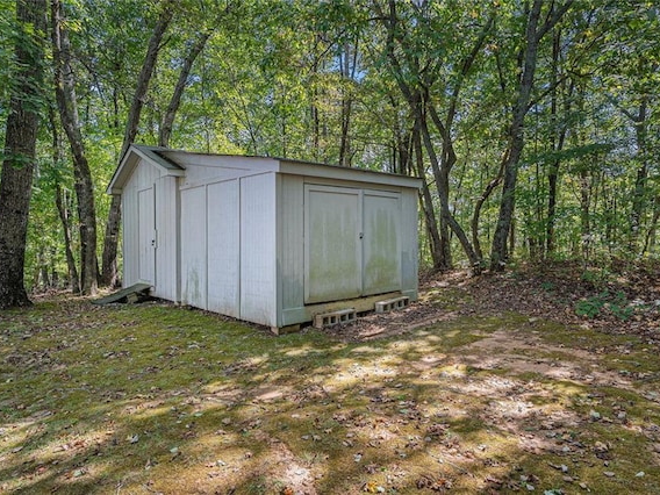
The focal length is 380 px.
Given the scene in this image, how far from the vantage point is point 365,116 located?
38.8ft

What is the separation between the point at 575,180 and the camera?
10.2 metres

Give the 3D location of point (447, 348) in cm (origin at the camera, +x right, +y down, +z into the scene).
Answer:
(147, 125, 479)

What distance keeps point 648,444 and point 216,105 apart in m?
13.1

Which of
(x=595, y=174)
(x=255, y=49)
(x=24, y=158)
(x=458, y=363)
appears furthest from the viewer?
(x=255, y=49)

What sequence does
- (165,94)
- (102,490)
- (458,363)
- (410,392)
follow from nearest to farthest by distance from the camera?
(102,490) < (410,392) < (458,363) < (165,94)

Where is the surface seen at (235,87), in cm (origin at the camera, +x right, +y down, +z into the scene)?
(-341, -575, 1358)

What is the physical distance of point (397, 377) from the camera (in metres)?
3.87

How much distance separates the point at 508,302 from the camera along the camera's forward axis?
7.03 meters

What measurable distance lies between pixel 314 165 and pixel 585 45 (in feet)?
19.8

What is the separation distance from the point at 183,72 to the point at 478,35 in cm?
756

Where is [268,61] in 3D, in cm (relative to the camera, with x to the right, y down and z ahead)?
(-121, -369, 749)

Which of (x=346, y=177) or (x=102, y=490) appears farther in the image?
(x=346, y=177)

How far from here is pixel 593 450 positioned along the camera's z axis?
2.52 m

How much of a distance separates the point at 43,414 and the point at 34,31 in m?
6.29

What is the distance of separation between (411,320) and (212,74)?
34.2 feet

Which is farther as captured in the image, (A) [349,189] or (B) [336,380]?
(A) [349,189]

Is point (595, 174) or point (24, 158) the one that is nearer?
point (24, 158)

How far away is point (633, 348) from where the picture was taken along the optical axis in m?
4.58

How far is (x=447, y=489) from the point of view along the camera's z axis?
2125mm

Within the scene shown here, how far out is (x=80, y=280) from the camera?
1060 cm

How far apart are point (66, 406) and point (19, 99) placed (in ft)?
16.9

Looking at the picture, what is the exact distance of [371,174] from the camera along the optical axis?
6550mm
